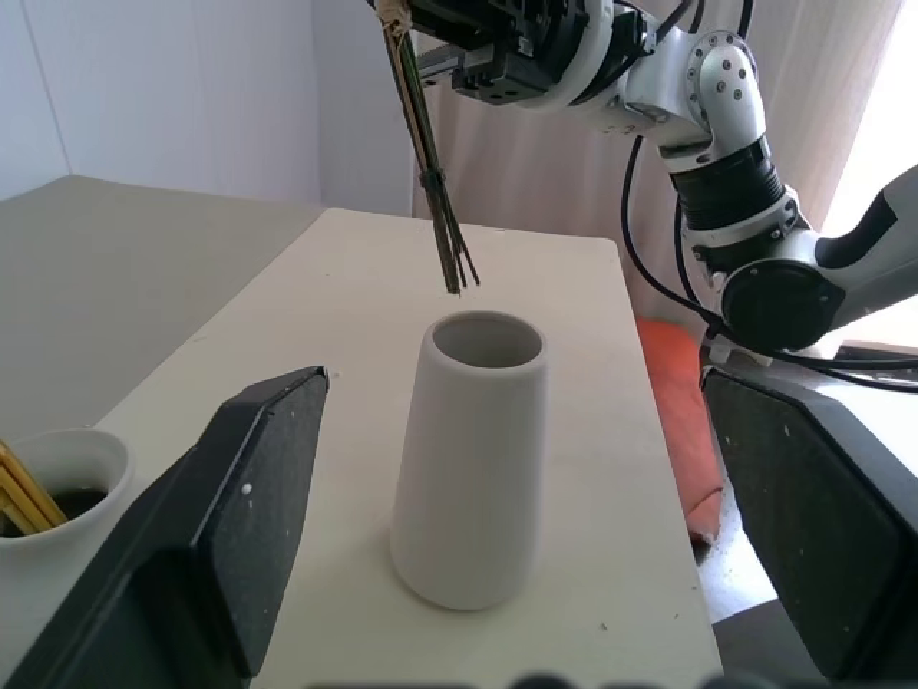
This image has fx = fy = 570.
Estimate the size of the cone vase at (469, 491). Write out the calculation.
Physical size ≈ 15.1 cm
Opposite edges: (455, 608), (492, 311)
Size in the image = √((492 − 455)² + (608 − 311)²) = 299 px
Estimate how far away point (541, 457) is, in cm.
27.0
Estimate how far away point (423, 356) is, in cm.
24.3
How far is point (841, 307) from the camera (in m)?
0.34
